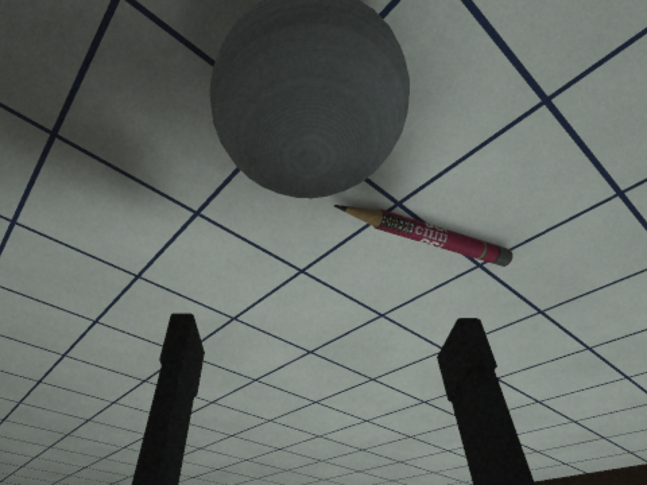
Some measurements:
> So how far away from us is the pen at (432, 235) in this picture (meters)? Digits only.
0.174
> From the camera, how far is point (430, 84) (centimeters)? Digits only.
13.3
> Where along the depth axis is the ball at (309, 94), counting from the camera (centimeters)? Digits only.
8.3
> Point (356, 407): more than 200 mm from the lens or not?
yes
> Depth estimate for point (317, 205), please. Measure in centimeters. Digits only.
17.0
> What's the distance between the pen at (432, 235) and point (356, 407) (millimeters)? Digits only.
212
